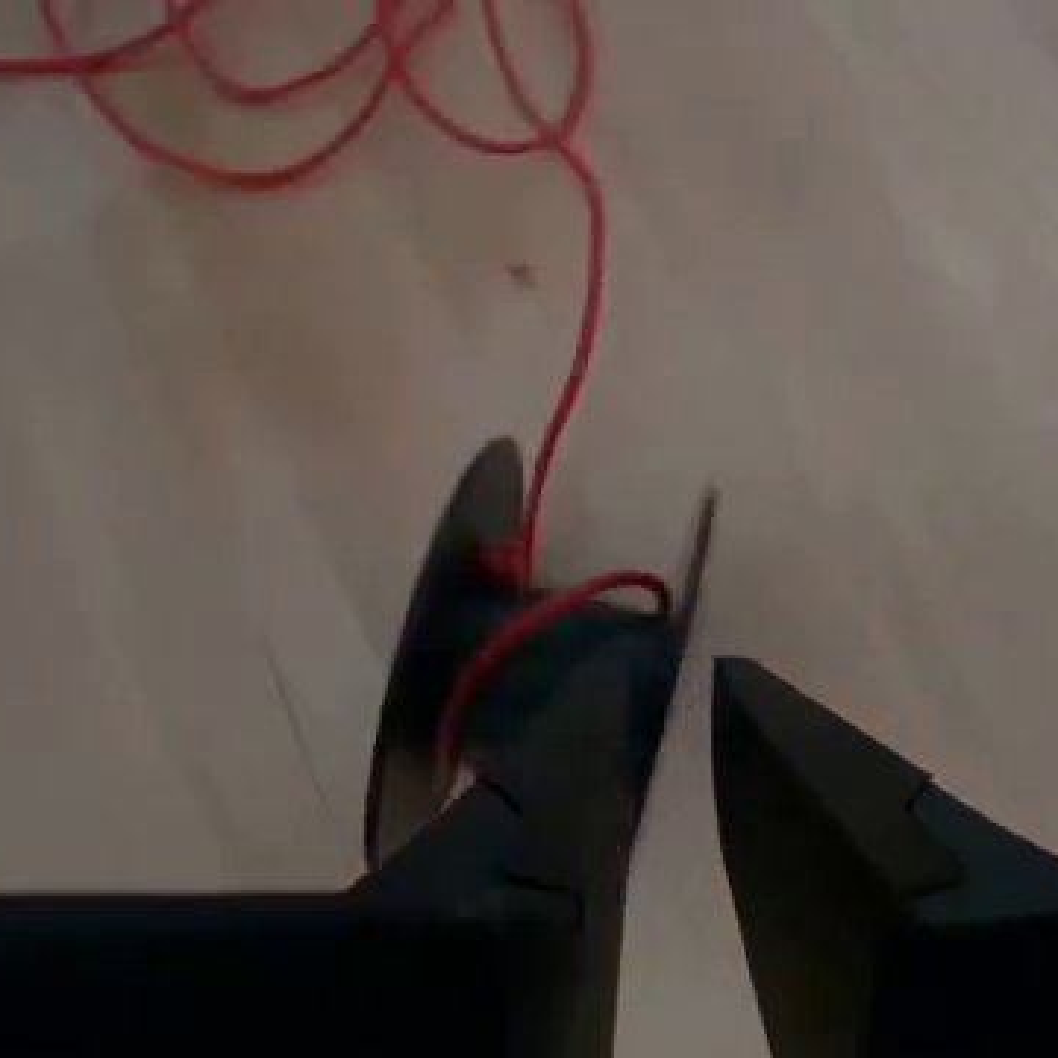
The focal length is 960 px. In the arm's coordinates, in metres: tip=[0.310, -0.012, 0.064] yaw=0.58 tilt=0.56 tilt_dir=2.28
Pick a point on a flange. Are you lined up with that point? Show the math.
Flange: at (686, 595)
Where the gripper would land: (664, 706)
Gap right in the picture ≈ 0.005 m
Gap up in the picture ≈ 0.020 m
Picture right, in the arm's axes = (cos(yaw), sin(yaw)) = (cos(0.58), sin(0.58)) = (0.836, 0.548)
Picture up, in the arm's axes = (-sin(yaw), cos(yaw)) = (-0.548, 0.836)
Move = gap right × picture right + gap up × picture up = 0.005 × (0.836, 0.548) + 0.020 × (-0.548, 0.836) = (-0.007, 0.019) m
Target = tip + move = (0.310, -0.012) + (-0.007, 0.019) = (0.303, 0.007) m
Length of the move = √((-0.007)² + 0.019²) = 0.02025 m
Lined up (within 0.02 m)? 0.02025 ≥ 0.02, so no
